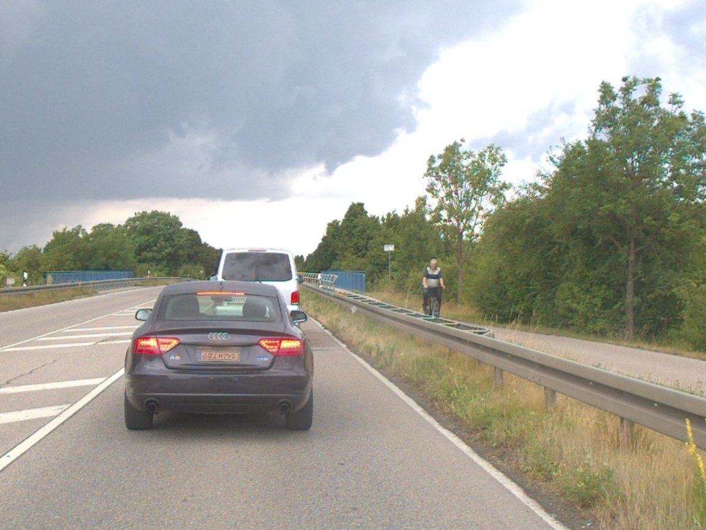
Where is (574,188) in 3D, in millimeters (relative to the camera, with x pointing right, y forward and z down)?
(5121, 23498, -1683)

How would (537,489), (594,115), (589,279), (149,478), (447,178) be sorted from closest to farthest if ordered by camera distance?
(537,489), (149,478), (594,115), (589,279), (447,178)

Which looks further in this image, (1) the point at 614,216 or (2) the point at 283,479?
(1) the point at 614,216

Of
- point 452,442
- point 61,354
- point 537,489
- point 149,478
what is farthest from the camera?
point 61,354

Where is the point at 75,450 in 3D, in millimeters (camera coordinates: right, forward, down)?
(-2367, 8316, 1509)

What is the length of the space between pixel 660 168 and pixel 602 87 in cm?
259

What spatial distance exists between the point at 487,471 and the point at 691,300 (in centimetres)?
1496

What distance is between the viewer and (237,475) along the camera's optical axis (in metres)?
8.20

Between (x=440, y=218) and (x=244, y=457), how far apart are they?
30634 mm

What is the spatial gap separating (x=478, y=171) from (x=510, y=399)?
93.4 ft

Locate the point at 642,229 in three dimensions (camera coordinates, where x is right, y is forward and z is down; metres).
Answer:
(6.82, 24.06, -0.79)

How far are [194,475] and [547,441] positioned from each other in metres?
2.83

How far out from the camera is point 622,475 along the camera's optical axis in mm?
6710

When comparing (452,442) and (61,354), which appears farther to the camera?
(61,354)

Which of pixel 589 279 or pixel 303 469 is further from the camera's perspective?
pixel 589 279

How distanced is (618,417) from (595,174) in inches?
635

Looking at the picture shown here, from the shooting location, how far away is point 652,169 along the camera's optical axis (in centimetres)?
2287

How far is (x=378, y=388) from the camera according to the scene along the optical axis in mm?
13331

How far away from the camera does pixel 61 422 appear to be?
387 inches

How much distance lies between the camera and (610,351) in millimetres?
19968

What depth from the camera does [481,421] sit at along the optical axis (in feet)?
31.8

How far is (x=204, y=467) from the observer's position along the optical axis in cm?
770

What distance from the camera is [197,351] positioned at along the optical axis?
28.5 feet
